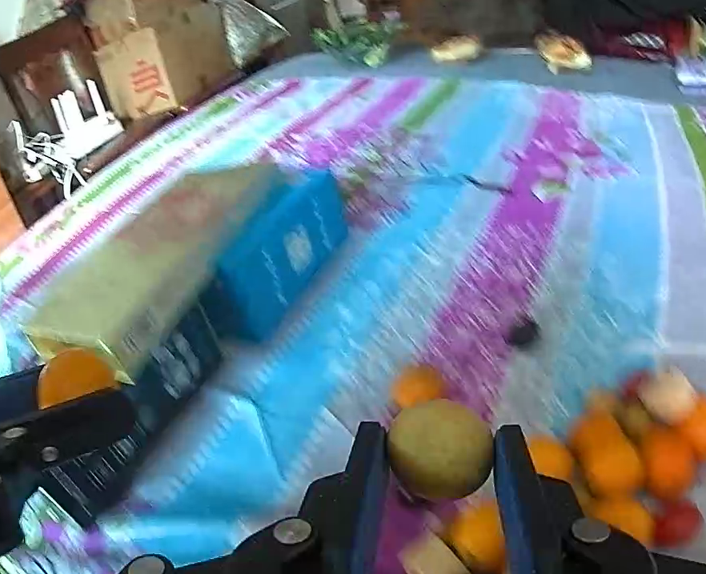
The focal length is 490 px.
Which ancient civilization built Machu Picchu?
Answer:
Machu Picchu was built by the Inca civilization in the 15th century.
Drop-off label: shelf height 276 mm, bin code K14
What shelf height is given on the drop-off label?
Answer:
The shelf height on the label is 276 mm.
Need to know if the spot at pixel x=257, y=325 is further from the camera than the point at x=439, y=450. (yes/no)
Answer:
Yes.
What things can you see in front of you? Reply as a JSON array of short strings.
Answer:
["round yellowish-brown fruit", "orange fruits", "red fruits", "blue box", "pale yellow box", "dark box", "striped floral cloth", "white device with upright antennas", "cardboard boxes", "leafy greens"]
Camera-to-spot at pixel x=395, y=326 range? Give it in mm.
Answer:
403 mm.
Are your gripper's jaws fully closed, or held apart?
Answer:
Partly open, held apart
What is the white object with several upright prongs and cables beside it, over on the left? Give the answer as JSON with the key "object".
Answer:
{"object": "what looks like a Wi-Fi router"}
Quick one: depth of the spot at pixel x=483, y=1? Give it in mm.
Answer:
It's about 1592 mm away.
